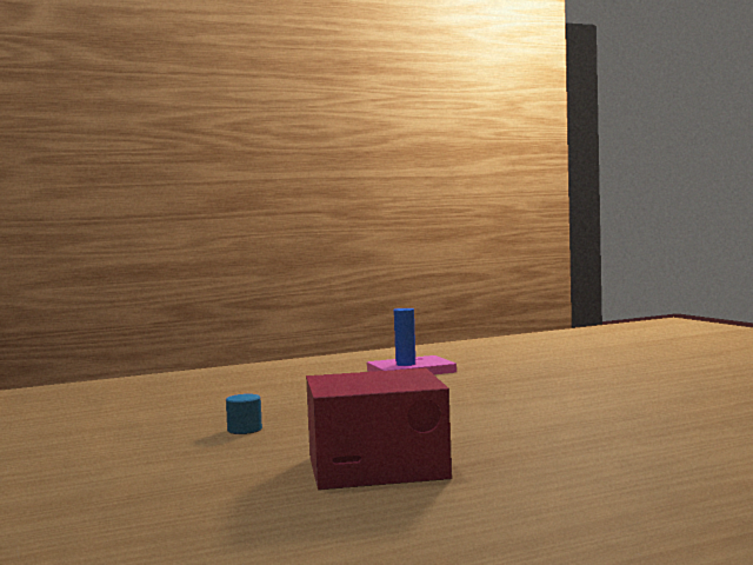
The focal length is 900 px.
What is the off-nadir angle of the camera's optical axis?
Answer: 85 degrees.
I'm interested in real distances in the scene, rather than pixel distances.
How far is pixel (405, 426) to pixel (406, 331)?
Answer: 32.2 centimeters.
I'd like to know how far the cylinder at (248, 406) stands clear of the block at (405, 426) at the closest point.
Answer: 8.1 centimeters.
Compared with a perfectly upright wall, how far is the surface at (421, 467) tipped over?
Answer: 0 degrees.
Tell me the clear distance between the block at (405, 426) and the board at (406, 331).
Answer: 23.7 centimeters.
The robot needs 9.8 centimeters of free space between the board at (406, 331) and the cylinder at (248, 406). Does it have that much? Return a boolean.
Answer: True
